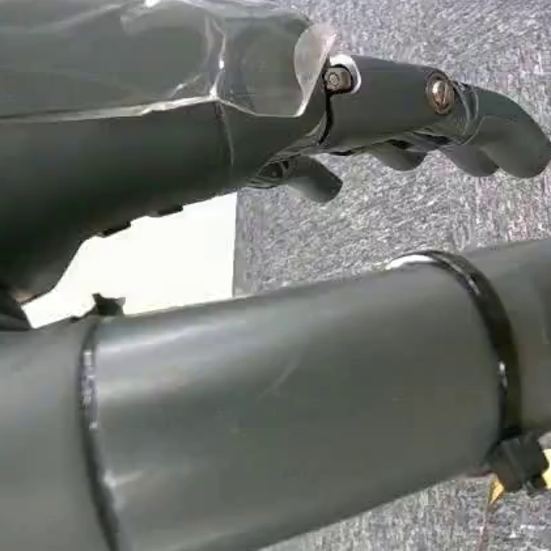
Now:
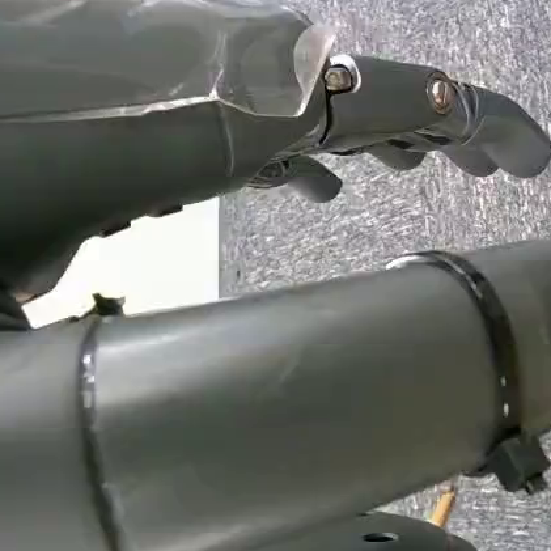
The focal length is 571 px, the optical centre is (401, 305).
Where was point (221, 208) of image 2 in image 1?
[237, 251]
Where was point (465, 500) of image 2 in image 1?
out of view
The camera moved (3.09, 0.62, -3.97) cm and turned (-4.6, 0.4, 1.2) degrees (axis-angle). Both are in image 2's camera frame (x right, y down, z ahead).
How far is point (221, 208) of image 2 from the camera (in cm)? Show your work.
Same point in image 1: (237, 251)
Lens distortion: small
Without the rotation = (237, 251) rotated by (4.6, -0.4, -1.2) degrees = (229, 208)
Parallax in x = 229 - 221 = 8 px, too small to triangulate
Depth ≈ 126.1 cm
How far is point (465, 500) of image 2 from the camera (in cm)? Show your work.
Same point in image 1: out of view, so can't triangulate
Depth ≈ 75.9 cm
